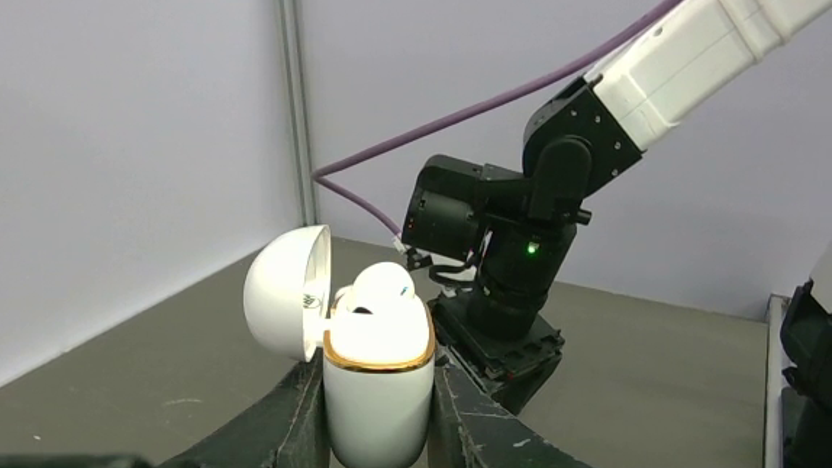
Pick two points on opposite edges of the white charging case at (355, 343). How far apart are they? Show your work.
Actual span ≈ 5.5 cm
Edges: (282, 236), (424, 444)
Span in pixels = √((424 − 282)² + (444 − 236)²) = 252 px
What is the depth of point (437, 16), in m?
0.784
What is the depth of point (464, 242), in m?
0.411
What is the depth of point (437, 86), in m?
0.825
